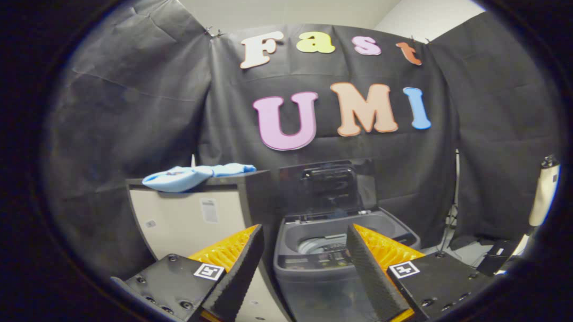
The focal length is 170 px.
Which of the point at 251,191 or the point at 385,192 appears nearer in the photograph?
the point at 251,191

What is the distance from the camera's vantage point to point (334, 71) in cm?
78.0

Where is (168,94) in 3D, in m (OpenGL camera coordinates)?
(-0.543, 0.333, -0.594)

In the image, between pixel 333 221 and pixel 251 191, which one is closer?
pixel 251 191

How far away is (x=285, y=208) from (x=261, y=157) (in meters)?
0.30

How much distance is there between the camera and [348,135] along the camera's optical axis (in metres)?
0.76

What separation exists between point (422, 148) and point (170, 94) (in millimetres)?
1283

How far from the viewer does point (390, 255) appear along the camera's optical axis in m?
0.08

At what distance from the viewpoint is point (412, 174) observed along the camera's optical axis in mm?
718

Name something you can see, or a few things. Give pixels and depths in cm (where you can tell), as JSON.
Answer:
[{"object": "small dark box", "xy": [497, 257]}, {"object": "beige cabinet", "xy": [189, 220], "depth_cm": 32.7}, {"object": "small grey top-loading washing machine", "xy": [321, 278], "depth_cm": 30.5}]

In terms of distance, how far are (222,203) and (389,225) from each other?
0.50 m

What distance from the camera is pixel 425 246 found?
27.82 inches

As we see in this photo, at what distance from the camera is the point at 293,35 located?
82.2 cm

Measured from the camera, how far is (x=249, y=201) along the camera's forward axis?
32.4 centimetres

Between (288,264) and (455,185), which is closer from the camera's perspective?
(288,264)

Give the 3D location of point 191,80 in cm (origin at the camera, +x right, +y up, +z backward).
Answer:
(-51.5, 47.1, -71.8)

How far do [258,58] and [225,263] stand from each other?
3.480ft

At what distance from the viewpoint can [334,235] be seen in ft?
1.84
